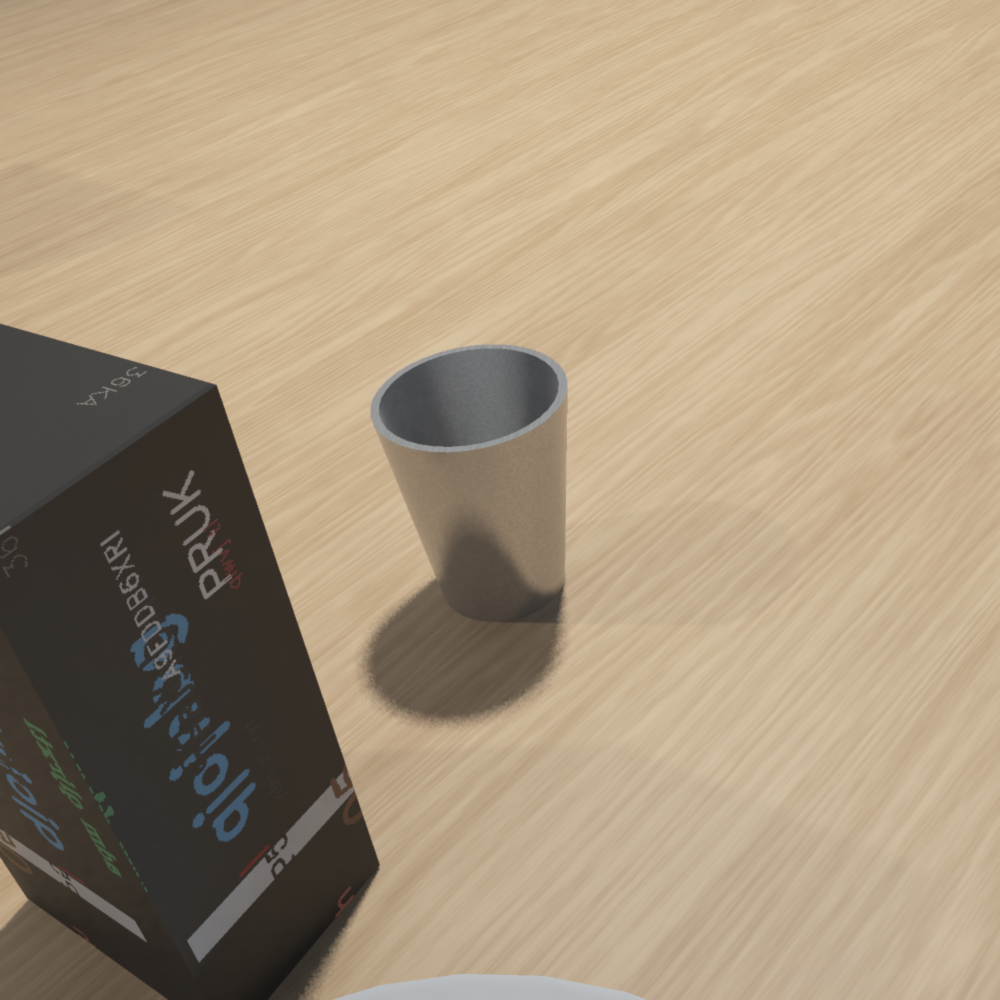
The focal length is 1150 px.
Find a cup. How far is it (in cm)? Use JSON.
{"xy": [486, 488], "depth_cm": 38.2}
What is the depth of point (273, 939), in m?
0.314
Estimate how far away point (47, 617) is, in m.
0.227
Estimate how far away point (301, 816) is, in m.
0.310
